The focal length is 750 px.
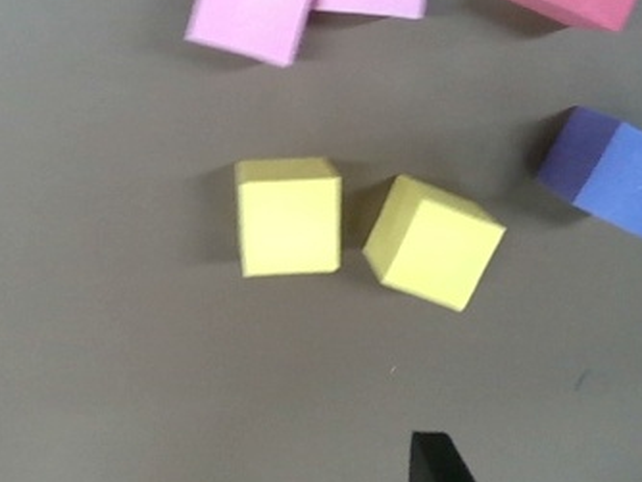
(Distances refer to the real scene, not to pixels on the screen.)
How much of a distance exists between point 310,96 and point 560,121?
0.591 ft

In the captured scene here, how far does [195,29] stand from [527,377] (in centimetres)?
37.7

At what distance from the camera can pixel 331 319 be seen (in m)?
0.571

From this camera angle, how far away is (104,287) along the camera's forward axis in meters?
0.535

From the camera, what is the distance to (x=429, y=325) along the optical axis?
1.917ft

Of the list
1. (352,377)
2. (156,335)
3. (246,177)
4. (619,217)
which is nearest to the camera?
(246,177)

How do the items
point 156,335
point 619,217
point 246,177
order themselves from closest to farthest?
point 246,177, point 619,217, point 156,335

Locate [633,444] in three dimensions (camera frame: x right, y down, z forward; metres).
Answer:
(0.252, 0.165, 0.647)

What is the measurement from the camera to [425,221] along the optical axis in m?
0.489

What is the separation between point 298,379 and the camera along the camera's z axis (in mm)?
583

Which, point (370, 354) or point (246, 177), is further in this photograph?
point (370, 354)

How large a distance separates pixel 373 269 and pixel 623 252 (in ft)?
0.622

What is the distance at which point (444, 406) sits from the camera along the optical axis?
1.999 feet

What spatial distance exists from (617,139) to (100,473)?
449mm

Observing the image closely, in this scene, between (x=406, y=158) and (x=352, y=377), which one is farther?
(x=352, y=377)

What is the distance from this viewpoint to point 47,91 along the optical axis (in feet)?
1.583

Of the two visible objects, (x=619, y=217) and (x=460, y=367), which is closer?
(x=619, y=217)

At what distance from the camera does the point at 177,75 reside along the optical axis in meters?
0.493

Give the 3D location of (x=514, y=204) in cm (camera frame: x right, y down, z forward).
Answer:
(14.0, -2.7, 56.2)

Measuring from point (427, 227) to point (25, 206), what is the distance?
276 mm

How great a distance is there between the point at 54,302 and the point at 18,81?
163 mm

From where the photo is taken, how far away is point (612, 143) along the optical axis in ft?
1.610

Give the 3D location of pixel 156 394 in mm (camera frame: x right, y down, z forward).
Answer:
(-126, 118, 570)
